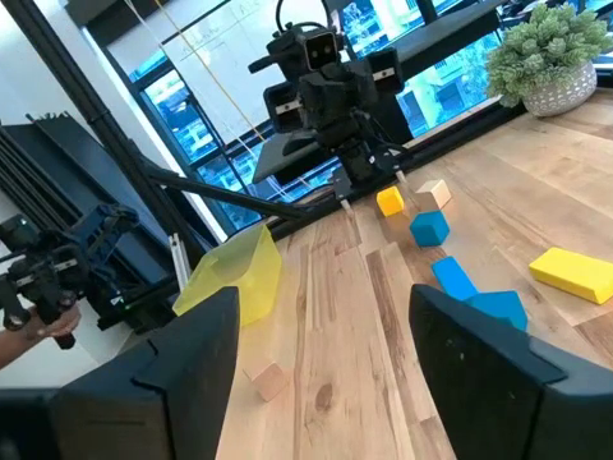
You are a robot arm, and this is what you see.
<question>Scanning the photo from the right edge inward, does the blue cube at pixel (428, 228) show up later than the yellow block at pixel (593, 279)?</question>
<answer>Yes.</answer>
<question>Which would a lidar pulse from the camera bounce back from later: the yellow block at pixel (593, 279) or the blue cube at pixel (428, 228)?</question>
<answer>The blue cube.</answer>
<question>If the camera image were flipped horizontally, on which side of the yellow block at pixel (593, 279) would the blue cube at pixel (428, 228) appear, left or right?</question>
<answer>Right.</answer>
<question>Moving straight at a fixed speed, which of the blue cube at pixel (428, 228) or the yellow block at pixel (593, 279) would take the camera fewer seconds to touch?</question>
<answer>The yellow block.</answer>
